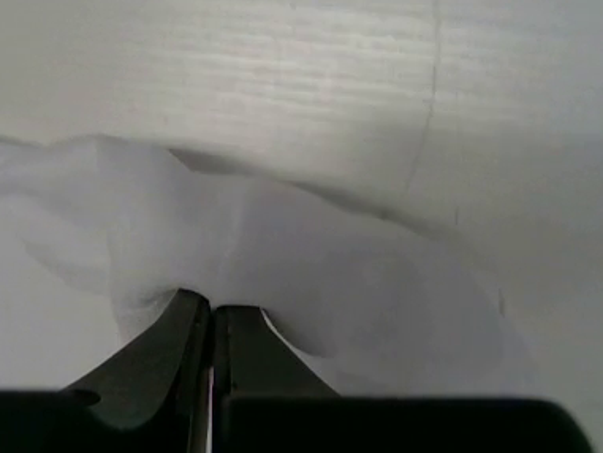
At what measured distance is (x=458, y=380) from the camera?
217 millimetres

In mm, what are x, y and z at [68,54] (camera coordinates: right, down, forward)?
(-84, -62, 217)

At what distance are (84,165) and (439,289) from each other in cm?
13.3

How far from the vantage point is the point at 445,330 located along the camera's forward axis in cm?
21.5

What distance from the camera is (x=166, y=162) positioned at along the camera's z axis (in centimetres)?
21.7

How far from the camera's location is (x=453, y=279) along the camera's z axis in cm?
21.2

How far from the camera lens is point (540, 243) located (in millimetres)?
206

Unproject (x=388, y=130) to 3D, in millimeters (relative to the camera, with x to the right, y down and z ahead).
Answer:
(28, -31, 207)

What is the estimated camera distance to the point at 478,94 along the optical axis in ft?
0.662

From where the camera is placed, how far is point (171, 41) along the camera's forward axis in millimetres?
211

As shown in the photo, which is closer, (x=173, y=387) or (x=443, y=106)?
(x=173, y=387)

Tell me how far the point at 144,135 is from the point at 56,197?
4.3 cm

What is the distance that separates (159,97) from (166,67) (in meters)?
0.011

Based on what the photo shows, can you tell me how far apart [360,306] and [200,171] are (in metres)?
0.072

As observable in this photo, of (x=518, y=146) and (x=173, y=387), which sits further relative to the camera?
(x=518, y=146)

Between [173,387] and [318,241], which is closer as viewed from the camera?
[173,387]

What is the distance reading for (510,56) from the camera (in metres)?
0.199

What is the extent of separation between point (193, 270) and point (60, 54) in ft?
0.303

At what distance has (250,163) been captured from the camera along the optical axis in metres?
0.214

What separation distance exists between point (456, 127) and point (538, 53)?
0.108ft

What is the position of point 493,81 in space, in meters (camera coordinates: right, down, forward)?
(0.060, -0.046, 0.201)
